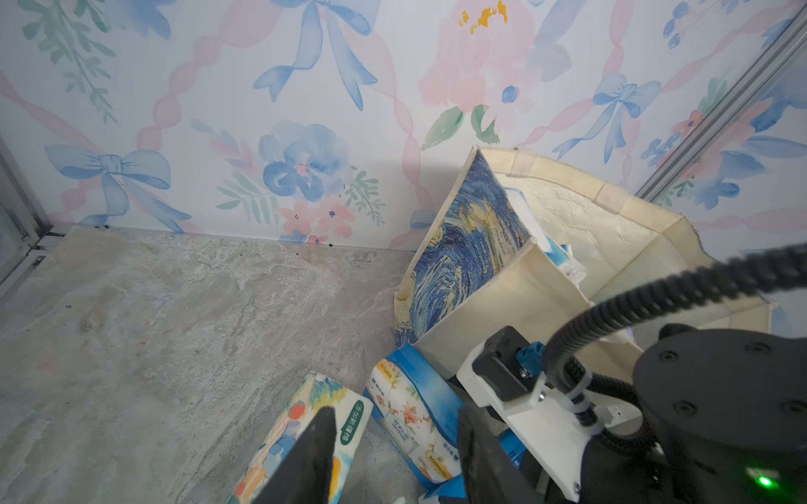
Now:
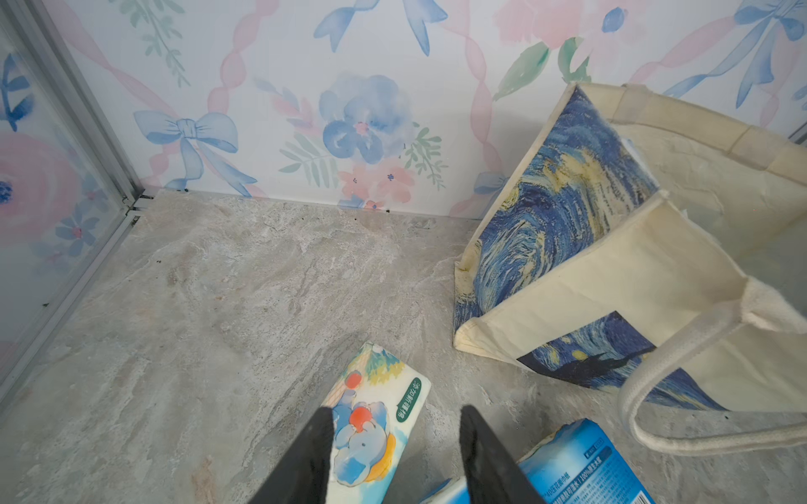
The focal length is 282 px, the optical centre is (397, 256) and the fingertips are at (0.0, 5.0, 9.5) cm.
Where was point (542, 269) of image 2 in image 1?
[461, 299]
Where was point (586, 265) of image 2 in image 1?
[489, 294]
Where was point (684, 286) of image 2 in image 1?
[556, 309]
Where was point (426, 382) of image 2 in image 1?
[368, 404]
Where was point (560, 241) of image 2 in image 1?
[472, 274]
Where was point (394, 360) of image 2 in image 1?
[338, 386]
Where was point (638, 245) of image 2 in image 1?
[524, 278]
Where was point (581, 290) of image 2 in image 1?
[489, 315]
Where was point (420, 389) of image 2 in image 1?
[362, 411]
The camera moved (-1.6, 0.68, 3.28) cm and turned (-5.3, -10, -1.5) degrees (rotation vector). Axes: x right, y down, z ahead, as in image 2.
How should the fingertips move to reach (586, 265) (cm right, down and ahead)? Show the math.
Same point in image 1: (489, 294)
Lens distortion: small
Without the rotation = (489, 294) rotated by (5.3, 10, 1.5) degrees = (545, 273)
Shift in x = 545 − 586 = -41 px
Pixels from centre = 545 − 397 = 148 px
Depth = (focal length × move right − pixels from centre × move ahead) ÷ shift = (282 × (-1.6) − 148 × 3.28) ÷ (-41) = (-451.2 − 485.44) ÷ (-41) = -936.64 ÷ (-41) = 22.8 cm
Right of the camera = (x − centre x) × depth ÷ focal length = (586 − 397) × 22.8 ÷ 282 = 15.3 cm
Down from the camera = (y − centre y) × depth ÷ focal length = (265 − 256) × 22.8 ÷ 282 = 0.7 cm
Offset = (right, down, depth) − fingertips = (15.3, 0.7, 22.8) − (0.0, 5.0, 9.5) = (15.3, -4.3, 13.3) cm
If I closed now, would that point be between the fingertips? no
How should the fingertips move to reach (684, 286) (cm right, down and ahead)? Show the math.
Same point in image 1: (556, 309)
Lens distortion: small
Without the rotation = (556, 309) rotated by (5.3, 10, 1.5) degrees = (624, 293)
Shift in x = 624 − 684 = -60 px
Pixels from centre = 624 − 397 = 227 px
Depth = (focal length × move right − pixels from centre × move ahead) ÷ shift = (282 × (-1.6) − 227 × 3.28) ÷ (-60) = (-451.2 − 744.56) ÷ (-60) = -1195.76 ÷ (-60) = 19.9 cm
Right of the camera = (x − centre x) × depth ÷ focal length = (684 − 397) × 19.9 ÷ 282 = 20.3 cm
Down from the camera = (y − centre y) × depth ÷ focal length = (286 − 256) × 19.9 ÷ 282 = 2.1 cm
Offset = (right, down, depth) − fingertips = (20.3, 2.1, 19.9) − (0.0, 5.0, 9.5) = (20.3, -2.9, 10.4) cm
If I closed now, would that point be between the fingertips? no
